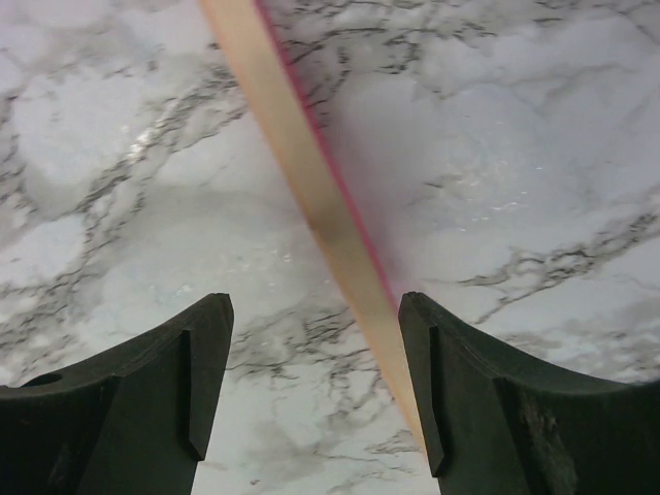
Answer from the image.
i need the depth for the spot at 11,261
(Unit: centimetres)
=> Depth: 20.0 cm.
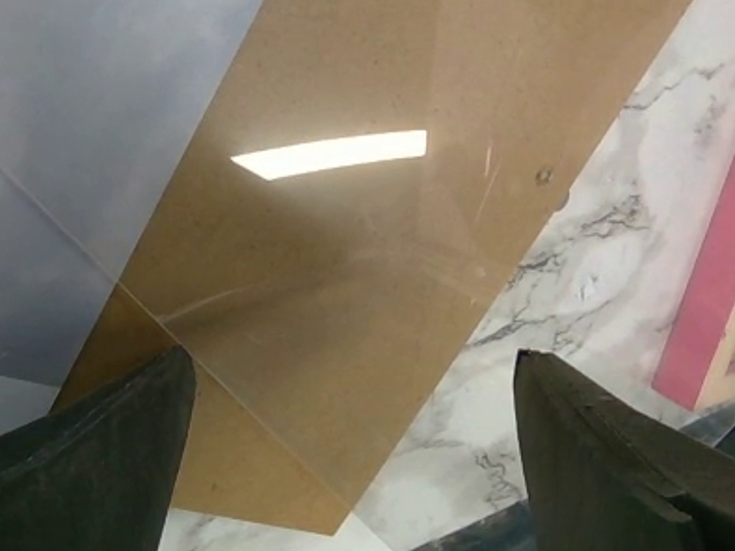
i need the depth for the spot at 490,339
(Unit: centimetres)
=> Depth: 21.8 cm.
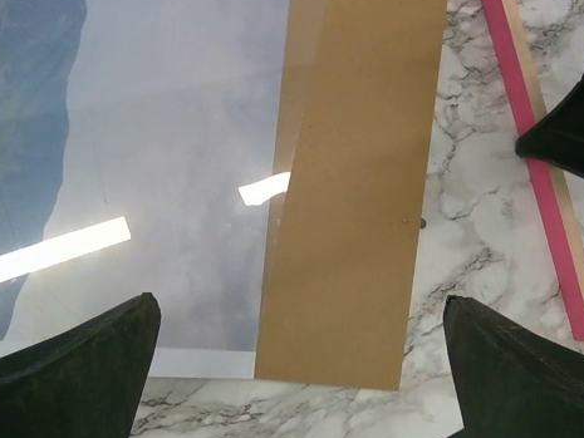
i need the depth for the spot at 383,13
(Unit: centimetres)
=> Depth: 35.3 cm.
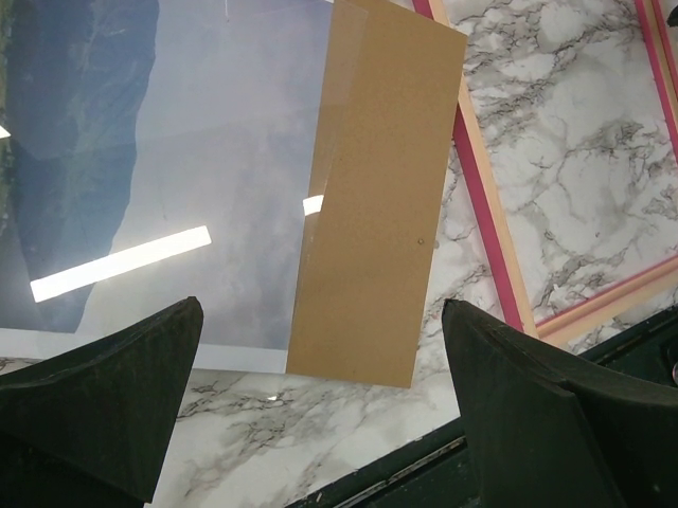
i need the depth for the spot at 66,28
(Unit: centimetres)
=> Depth: 26.1 cm.
